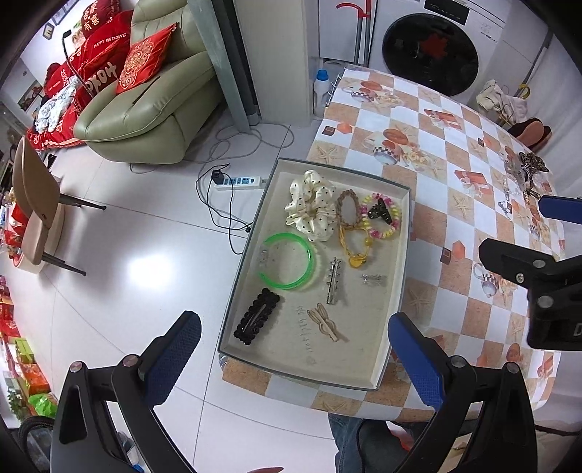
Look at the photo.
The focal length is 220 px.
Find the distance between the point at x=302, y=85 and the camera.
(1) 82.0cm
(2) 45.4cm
1
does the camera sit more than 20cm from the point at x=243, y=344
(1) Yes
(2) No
1
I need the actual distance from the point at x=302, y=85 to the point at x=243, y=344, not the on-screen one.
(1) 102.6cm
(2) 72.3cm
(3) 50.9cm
1
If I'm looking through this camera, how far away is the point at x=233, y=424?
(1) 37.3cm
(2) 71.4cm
2
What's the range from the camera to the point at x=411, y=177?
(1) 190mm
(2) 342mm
2
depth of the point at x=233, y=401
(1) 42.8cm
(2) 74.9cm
2
